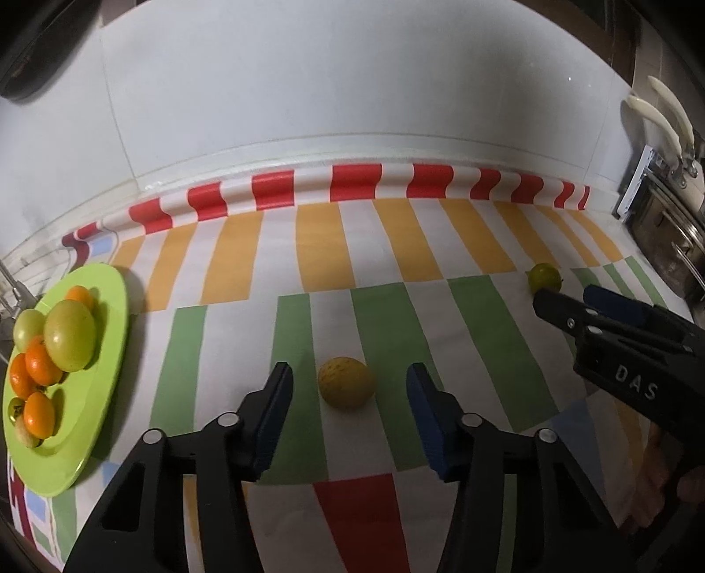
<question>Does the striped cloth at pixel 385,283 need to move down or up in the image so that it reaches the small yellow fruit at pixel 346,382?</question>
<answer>down</answer>
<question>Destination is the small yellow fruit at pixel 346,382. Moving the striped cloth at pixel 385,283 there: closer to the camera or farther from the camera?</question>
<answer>closer</answer>
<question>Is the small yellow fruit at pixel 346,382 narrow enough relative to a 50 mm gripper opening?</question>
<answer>Yep.</answer>
